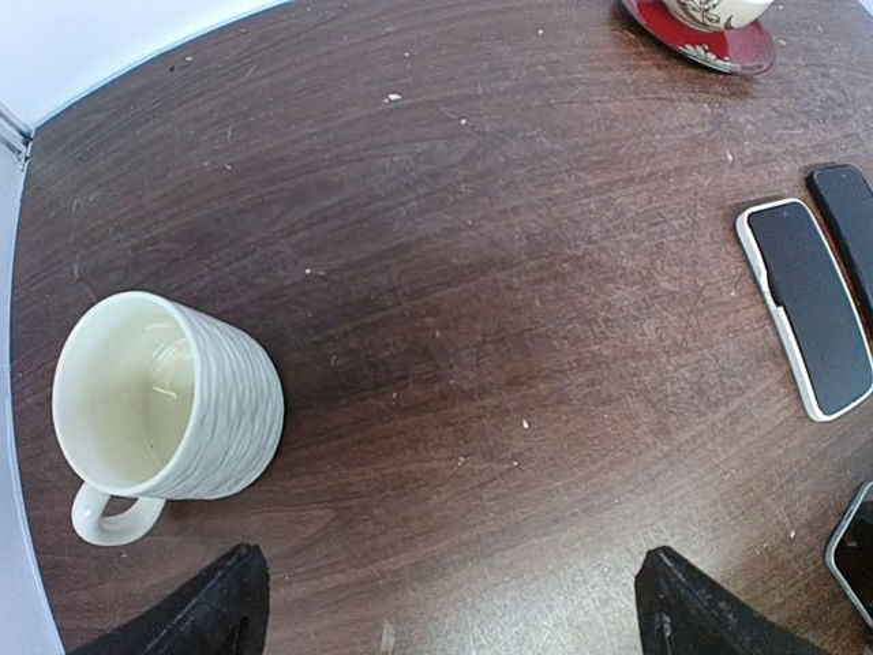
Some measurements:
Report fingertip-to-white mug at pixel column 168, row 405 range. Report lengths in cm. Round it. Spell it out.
Twenty-two centimetres

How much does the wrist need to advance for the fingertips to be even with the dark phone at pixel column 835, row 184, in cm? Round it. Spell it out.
Twenty-three centimetres

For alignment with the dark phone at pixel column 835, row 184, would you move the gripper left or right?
Right

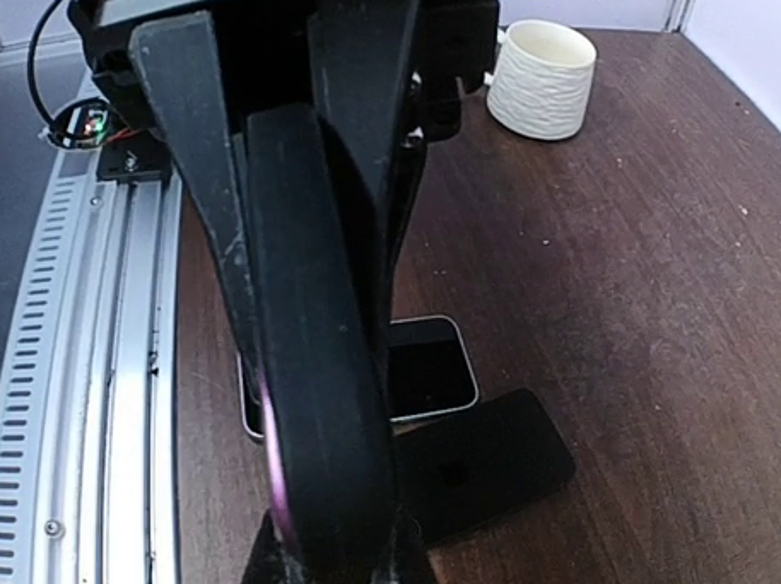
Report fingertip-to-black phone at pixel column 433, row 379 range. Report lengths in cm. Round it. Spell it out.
Twenty-eight centimetres

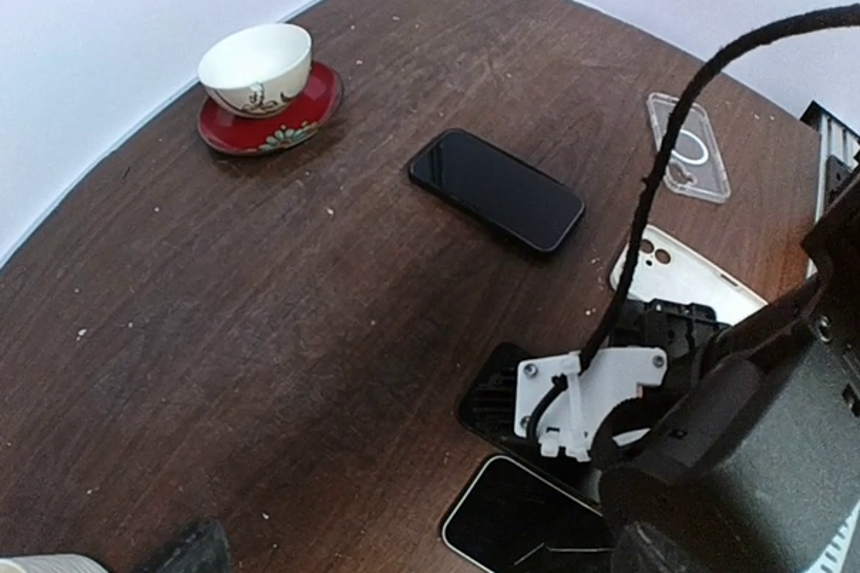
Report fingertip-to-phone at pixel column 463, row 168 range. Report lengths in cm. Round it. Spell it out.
Thirty-seven centimetres

